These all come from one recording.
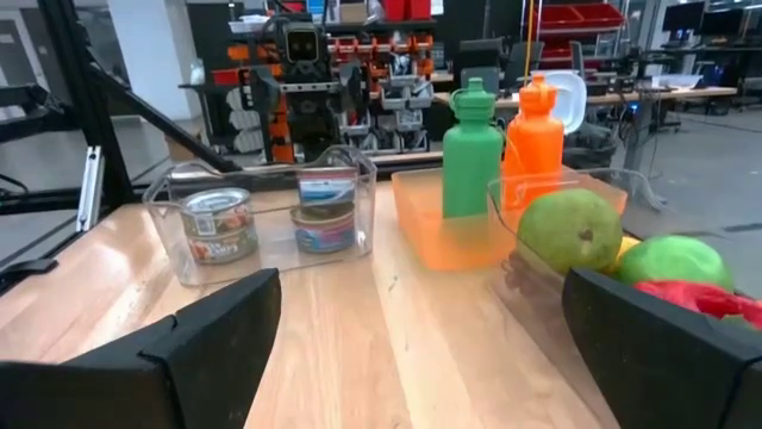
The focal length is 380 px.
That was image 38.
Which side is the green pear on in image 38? right
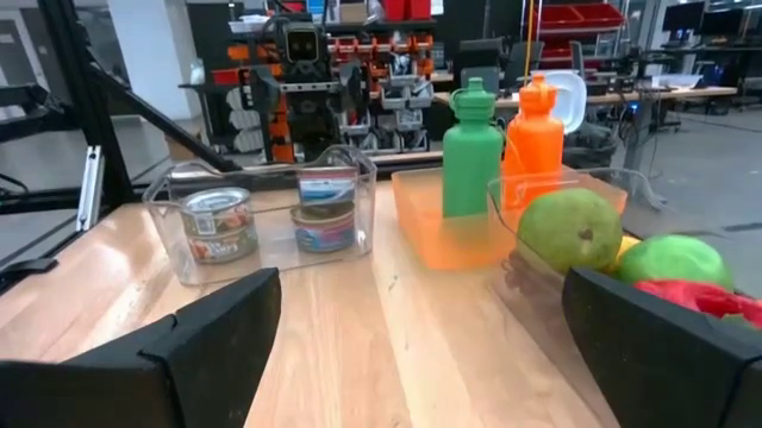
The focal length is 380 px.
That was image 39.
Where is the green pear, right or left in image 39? right
